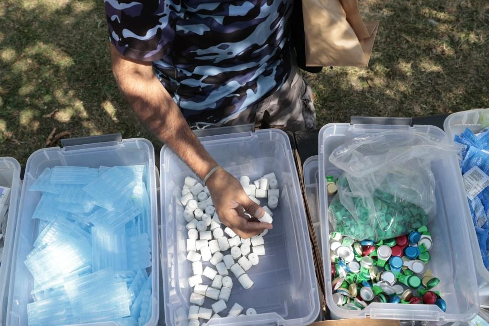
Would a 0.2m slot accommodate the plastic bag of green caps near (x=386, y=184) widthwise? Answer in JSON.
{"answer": false}
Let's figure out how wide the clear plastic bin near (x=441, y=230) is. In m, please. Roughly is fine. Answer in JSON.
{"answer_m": 0.4}
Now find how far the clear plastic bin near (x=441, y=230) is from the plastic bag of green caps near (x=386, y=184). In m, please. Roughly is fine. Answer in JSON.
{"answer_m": 0.2}
